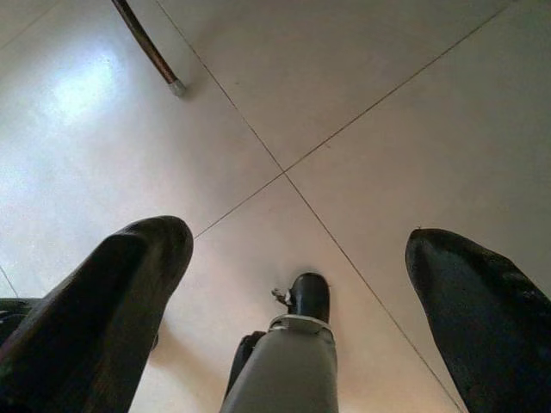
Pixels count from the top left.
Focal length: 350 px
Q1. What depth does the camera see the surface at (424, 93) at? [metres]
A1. approx. 0.598 metres

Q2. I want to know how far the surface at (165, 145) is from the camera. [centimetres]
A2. approx. 65.1 centimetres

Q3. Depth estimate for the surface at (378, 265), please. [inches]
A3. approx. 23.6 inches

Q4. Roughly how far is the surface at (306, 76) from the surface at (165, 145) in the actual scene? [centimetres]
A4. approx. 28.9 centimetres

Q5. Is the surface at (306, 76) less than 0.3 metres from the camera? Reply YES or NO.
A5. NO

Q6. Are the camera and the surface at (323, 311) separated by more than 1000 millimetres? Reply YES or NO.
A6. NO

